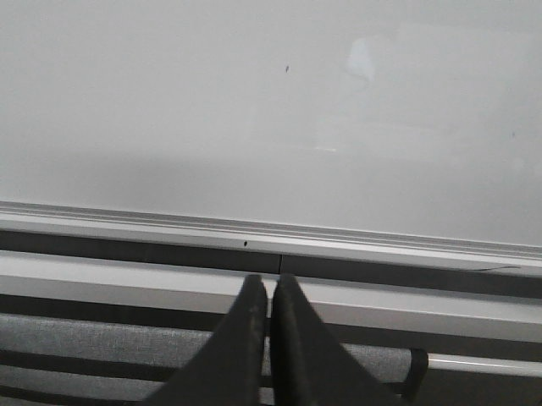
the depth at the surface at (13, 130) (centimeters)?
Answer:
24.9 centimeters
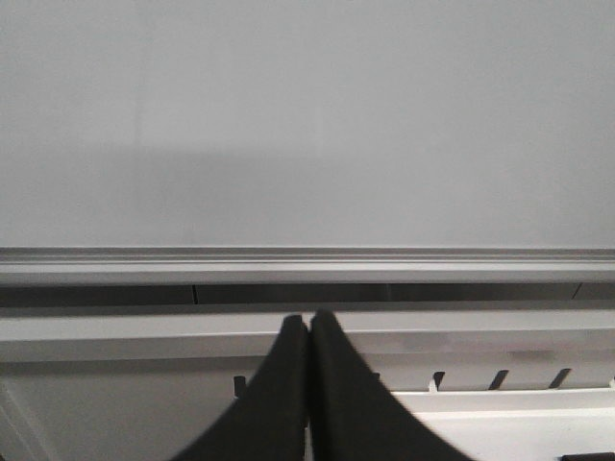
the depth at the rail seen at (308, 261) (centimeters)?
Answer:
21.9 centimeters
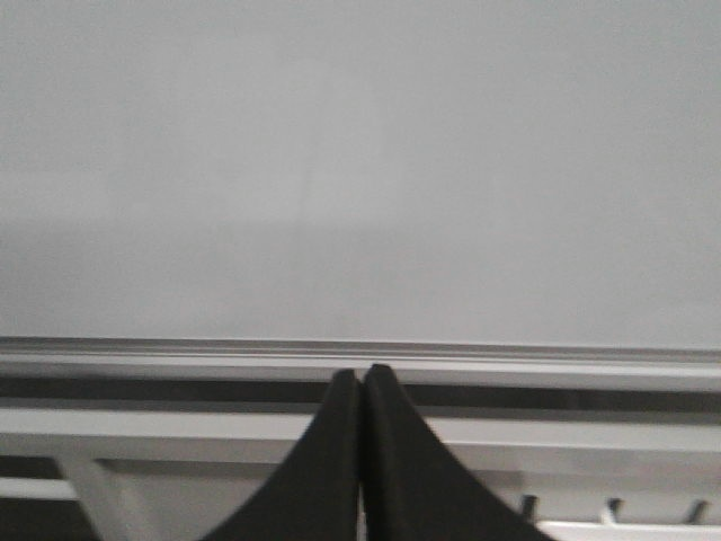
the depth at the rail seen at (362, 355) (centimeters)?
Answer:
22.7 centimeters
